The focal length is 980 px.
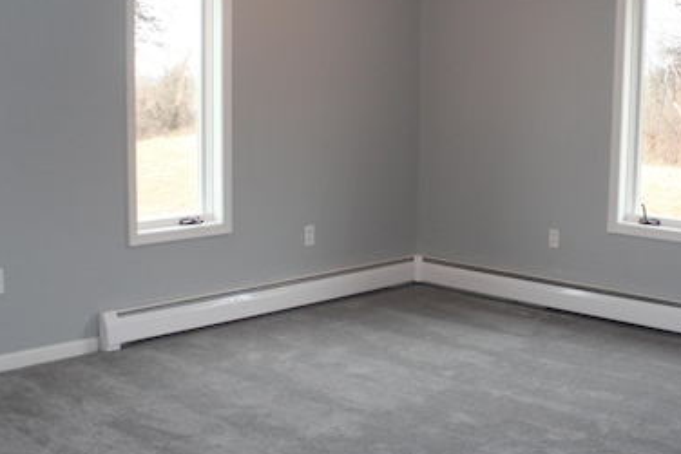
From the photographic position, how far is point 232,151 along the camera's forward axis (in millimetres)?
5371

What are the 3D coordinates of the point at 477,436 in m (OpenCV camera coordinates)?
(0.53, 0.81, 3.82)

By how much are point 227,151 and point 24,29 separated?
1.30m

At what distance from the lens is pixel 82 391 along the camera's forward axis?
429cm

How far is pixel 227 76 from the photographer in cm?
528

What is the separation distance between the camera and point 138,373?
14.8 feet

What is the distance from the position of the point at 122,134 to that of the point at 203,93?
61 centimetres

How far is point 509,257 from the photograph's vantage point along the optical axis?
19.7 ft

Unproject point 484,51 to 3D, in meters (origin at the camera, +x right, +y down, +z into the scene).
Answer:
(0.89, -1.09, 5.98)

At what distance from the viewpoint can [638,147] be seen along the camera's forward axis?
215 inches

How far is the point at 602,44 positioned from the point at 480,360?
1.96 metres

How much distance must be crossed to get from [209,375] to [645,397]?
194 centimetres

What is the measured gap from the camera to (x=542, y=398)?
4236 mm

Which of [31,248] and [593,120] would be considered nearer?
[31,248]

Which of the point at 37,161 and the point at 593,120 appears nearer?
the point at 37,161

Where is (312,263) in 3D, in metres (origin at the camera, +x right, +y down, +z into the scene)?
(-0.17, 0.22, 5.90)

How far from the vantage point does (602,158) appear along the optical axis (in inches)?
216

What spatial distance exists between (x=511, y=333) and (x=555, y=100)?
1426 millimetres

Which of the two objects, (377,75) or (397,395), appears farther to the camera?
(377,75)

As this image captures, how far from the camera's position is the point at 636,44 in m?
5.37

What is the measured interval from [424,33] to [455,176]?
95 cm
